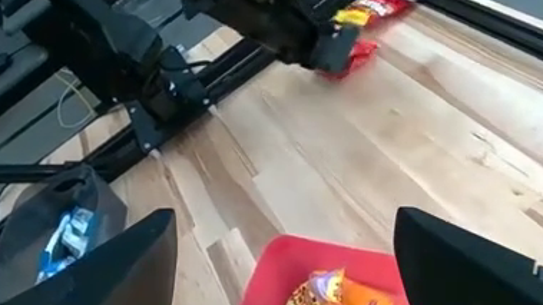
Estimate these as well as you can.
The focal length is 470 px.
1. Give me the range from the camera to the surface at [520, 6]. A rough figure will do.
About 174 centimetres
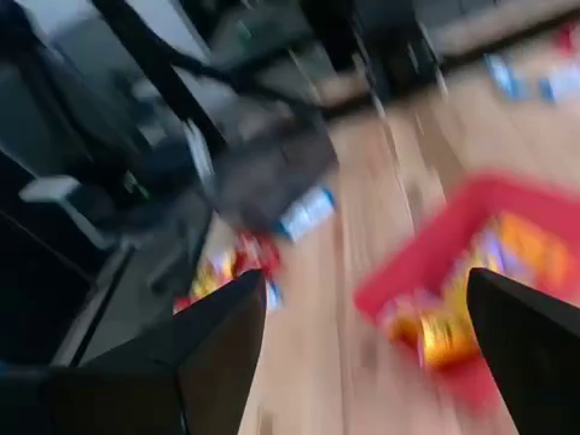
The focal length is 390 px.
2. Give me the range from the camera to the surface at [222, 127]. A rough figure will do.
About 75 centimetres
